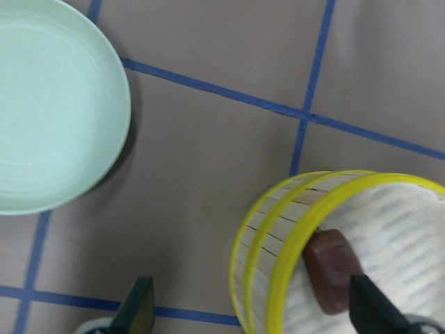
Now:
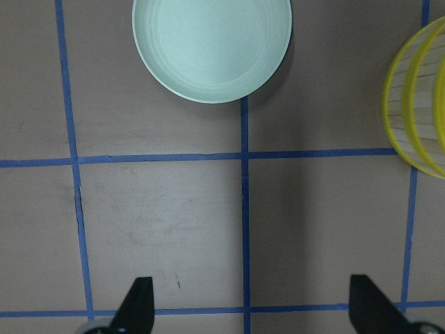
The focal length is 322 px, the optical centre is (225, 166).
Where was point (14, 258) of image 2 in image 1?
out of view
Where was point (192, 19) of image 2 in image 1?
out of view
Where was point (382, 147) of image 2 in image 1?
[223, 314]
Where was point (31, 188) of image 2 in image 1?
out of view
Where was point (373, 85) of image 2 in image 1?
[223, 232]
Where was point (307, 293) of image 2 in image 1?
out of view
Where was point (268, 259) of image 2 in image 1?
out of view
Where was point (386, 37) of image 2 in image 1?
[248, 178]
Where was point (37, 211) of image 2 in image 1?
out of view
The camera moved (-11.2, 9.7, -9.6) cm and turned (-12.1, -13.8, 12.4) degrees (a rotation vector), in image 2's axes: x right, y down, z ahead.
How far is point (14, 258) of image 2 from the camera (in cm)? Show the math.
In image 1: out of view, so can't triangulate
Estimated depth: about 47.2 cm
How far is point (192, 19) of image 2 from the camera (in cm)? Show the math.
In image 1: out of view, so can't triangulate
Estimated depth: about 41.7 cm
